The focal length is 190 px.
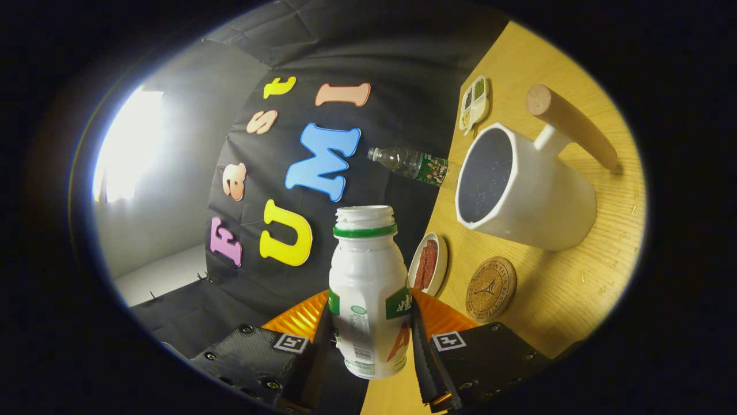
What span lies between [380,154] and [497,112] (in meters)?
0.238

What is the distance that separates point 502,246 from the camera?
0.162 metres

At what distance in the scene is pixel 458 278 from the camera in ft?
0.782

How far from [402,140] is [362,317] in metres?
0.721

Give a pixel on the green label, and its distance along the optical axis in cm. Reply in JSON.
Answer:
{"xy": [432, 169], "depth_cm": 29.7}

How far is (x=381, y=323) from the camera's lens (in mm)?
95

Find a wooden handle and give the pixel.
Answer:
(577,128)

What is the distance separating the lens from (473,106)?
1.072 ft

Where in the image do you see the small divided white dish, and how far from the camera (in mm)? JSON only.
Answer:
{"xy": [474, 104], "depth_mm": 319}

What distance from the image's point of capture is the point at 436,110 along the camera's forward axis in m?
0.647

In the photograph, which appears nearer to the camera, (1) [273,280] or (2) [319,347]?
(2) [319,347]

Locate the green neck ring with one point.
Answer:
(365, 231)

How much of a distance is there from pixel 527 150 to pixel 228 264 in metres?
1.255

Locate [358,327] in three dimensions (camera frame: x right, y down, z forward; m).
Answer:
(-0.009, 0.077, 0.095)

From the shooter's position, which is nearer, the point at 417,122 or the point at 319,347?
the point at 319,347

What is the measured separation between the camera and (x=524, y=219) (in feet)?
0.228

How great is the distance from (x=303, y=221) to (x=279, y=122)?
59.0 centimetres

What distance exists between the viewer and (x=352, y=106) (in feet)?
2.305

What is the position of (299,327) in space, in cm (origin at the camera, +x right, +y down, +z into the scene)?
(-4.0, 7.1, 8.0)

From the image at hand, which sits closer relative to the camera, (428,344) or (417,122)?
(428,344)

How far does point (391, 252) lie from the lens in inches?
4.13
